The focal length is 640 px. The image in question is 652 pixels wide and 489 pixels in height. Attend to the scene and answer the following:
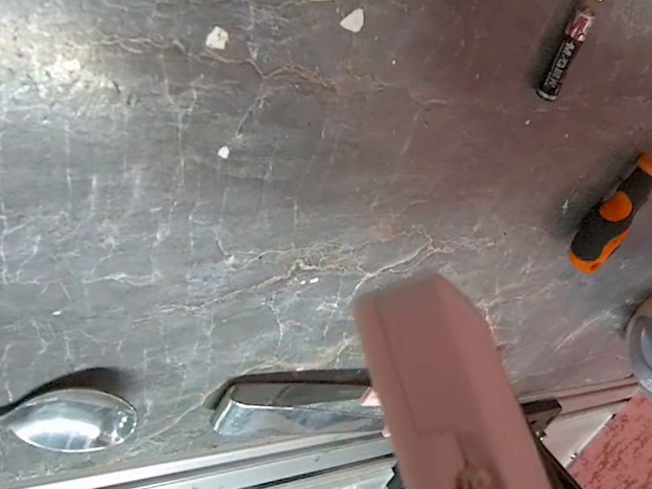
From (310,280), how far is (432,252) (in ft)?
0.242

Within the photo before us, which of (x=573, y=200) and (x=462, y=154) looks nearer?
(x=462, y=154)

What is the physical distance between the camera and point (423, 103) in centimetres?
26.2

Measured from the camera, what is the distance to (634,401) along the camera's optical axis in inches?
30.70

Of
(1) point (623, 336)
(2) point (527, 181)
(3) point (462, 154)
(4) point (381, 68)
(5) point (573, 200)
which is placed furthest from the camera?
(1) point (623, 336)

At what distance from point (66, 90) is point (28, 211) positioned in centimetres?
4.3

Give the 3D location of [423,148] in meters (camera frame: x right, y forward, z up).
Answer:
(0.045, 0.283, 0.041)

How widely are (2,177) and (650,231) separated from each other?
17.26 inches

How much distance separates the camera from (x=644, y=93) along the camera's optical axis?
1.109 ft

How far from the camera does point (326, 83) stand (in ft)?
0.759

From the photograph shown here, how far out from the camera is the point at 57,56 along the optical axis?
0.605 feet

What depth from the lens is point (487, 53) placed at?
0.849 feet

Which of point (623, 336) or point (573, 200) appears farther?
point (623, 336)

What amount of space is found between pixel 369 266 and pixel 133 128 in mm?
147

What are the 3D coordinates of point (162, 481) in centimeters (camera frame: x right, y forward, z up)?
(-8.3, 37.1, -11.5)

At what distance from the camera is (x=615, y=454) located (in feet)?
2.607

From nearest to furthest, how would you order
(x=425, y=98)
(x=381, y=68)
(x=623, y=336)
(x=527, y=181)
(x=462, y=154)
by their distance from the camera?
1. (x=381, y=68)
2. (x=425, y=98)
3. (x=462, y=154)
4. (x=527, y=181)
5. (x=623, y=336)

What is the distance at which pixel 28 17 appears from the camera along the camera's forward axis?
174 millimetres

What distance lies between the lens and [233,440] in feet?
1.241

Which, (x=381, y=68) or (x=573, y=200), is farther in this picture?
(x=573, y=200)

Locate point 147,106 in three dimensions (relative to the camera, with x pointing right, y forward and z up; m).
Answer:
(-0.054, 0.207, 0.041)

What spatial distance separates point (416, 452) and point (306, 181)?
7.04 inches

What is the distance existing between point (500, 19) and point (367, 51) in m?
0.063
